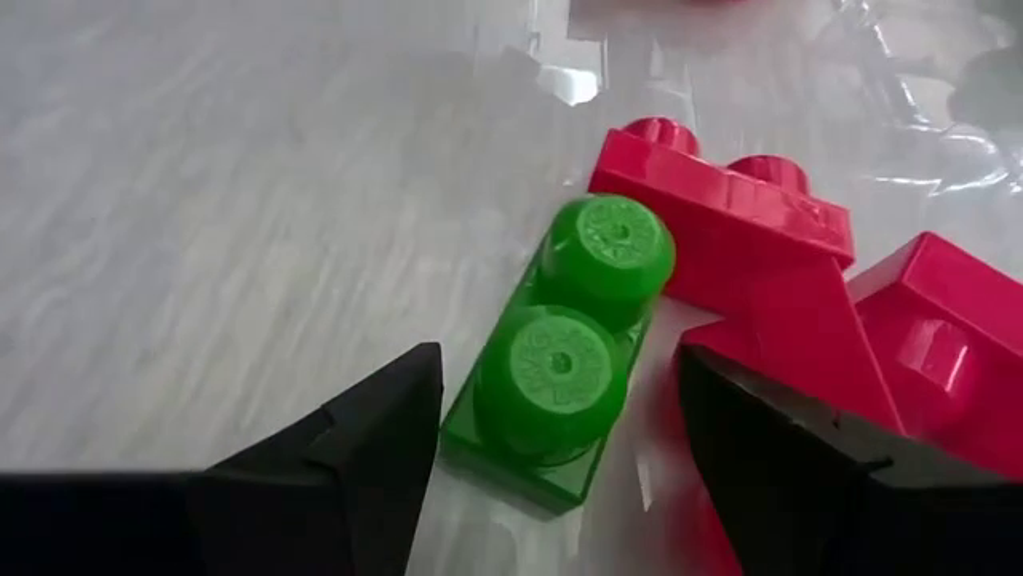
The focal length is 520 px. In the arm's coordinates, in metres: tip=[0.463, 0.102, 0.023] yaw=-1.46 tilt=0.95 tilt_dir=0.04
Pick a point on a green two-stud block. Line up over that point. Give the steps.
Green two-stud block: at (568, 343)
Spot straight below the gripper: (558, 376)
Offset right in the image ≈ 0.000 m
Offset up in the image ≈ 0.003 m
Image right, in the arm's axes = (cos(yaw), sin(yaw)) = (cos(-1.46), sin(-1.46)) = (0.111, -0.994)
Image up, in the arm's axes = (-sin(yaw), cos(yaw)) = (0.994, 0.111)
Move = offset right * image right + offset up * image up = 0.000 * (0.111, -0.994) + 0.003 * (0.994, 0.111) = (0.003, 0.000) m
Target = tip + move = (0.463, 0.102) + (0.003, 0.000) = (0.466, 0.102) m
Length of the move = sqrt(0.003^2 + 0.000^2) = 0.003 m
Lined up to begin with (within 0.02 m)? 0.003 < 0.02, so yes
